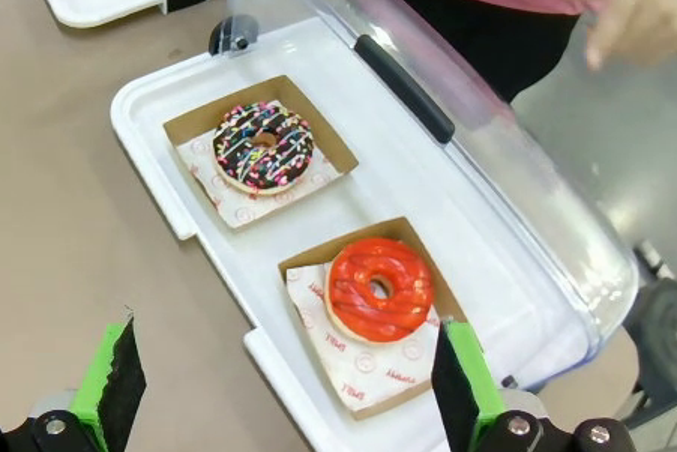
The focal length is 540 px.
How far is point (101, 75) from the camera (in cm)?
56.7
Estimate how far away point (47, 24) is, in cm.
59.9
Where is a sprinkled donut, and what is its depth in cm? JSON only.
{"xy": [263, 141], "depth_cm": 49.9}
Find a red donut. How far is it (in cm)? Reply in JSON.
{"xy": [370, 316], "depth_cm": 42.0}
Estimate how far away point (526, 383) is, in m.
0.412
